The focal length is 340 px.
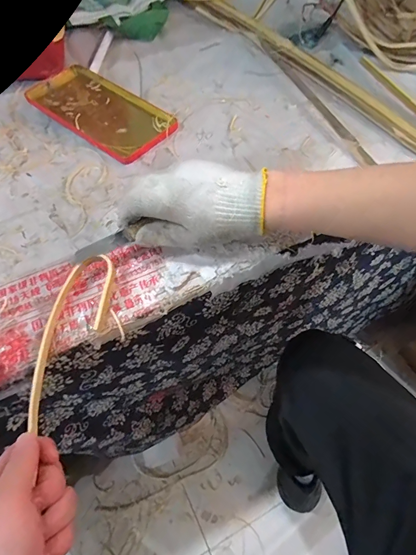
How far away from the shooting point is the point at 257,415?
0.951 m

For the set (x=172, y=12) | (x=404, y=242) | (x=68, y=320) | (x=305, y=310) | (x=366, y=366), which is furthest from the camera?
(x=172, y=12)

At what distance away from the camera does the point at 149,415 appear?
660 millimetres

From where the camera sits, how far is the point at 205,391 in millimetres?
819

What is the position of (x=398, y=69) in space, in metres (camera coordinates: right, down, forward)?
(0.310, -0.339, 0.557)

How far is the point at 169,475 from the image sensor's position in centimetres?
88.2

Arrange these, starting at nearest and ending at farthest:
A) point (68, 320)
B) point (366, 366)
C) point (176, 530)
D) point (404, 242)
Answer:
1. point (404, 242)
2. point (68, 320)
3. point (366, 366)
4. point (176, 530)

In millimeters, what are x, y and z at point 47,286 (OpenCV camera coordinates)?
(-171, 9, 365)

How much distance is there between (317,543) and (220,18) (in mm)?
1171

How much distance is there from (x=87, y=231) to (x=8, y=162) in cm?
19.8

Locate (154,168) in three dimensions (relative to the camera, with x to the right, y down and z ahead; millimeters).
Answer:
(-72, -147, 461)

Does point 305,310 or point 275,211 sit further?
point 305,310

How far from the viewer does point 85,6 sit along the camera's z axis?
751 millimetres

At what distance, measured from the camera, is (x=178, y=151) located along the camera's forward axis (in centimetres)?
47.5

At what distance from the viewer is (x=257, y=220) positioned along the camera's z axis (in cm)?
32.9

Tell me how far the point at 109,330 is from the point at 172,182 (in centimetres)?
15.7

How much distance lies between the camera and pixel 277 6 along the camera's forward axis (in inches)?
30.02

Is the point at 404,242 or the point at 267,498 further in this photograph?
the point at 267,498

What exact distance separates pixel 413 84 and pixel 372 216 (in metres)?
0.367

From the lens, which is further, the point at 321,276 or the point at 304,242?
the point at 321,276

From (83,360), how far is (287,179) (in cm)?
27.5

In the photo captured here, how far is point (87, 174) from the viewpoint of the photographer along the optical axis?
0.459m

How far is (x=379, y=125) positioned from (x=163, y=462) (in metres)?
0.880
